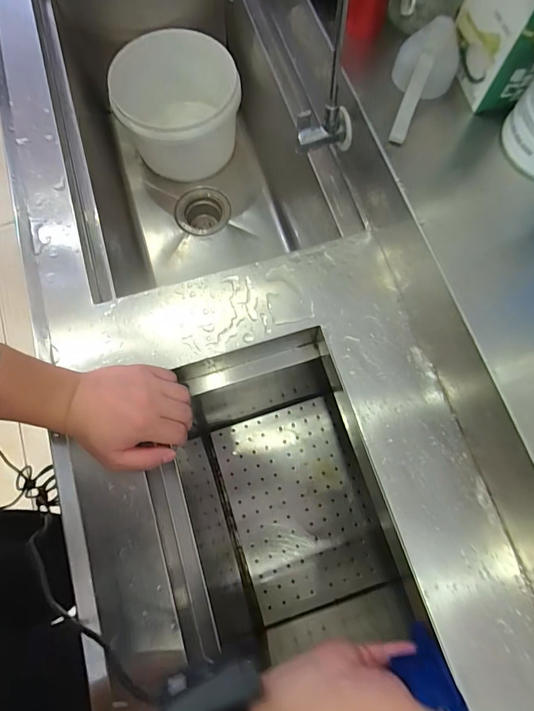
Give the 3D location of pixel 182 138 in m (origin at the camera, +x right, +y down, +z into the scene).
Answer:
(-0.155, -0.400, 0.734)

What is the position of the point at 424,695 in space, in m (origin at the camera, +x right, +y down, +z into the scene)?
(0.131, 0.284, 0.334)

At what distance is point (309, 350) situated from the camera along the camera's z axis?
1.639 feet

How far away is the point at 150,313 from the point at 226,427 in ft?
1.27

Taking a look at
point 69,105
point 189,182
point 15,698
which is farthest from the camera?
point 189,182

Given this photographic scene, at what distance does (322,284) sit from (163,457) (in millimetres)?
254

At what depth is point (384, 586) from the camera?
0.71 m

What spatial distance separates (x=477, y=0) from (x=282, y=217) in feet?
1.60

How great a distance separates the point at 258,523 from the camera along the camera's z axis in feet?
2.46

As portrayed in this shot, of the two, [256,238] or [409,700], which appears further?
[256,238]

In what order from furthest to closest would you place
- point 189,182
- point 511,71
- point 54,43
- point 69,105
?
point 189,182 > point 54,43 > point 69,105 > point 511,71

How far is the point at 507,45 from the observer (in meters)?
0.36

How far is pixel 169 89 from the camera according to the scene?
0.86m

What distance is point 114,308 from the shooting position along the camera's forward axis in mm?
453

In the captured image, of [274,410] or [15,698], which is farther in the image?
[274,410]

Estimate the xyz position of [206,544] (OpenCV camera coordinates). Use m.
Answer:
(-0.113, 0.351, 0.743)

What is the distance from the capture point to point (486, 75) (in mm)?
385

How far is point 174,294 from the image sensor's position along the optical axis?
18.03 inches

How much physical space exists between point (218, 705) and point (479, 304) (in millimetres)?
522

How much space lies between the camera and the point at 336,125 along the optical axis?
0.45 m

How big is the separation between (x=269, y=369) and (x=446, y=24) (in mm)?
390

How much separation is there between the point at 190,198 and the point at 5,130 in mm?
366

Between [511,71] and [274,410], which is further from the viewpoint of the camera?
[274,410]
